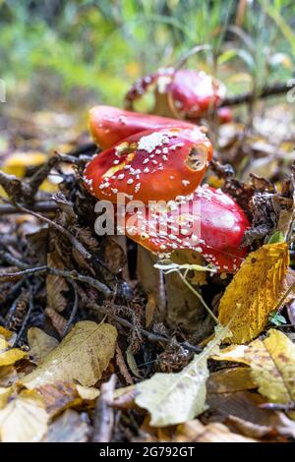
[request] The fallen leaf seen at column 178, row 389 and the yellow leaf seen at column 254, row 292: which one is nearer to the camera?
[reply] The fallen leaf
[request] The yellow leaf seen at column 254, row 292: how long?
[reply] 7.5 cm
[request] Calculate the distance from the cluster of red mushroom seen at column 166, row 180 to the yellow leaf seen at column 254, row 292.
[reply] 9.8 cm
